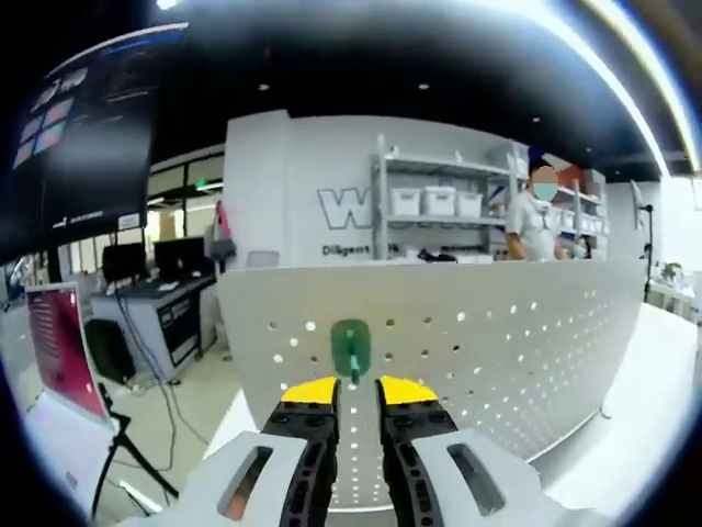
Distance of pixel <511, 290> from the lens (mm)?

150 mm

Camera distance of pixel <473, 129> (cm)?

246.0 cm

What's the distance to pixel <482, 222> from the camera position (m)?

2.102 m

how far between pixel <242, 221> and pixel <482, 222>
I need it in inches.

99.6 in

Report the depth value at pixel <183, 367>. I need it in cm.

158.6 cm

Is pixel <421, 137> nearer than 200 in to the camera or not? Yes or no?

yes

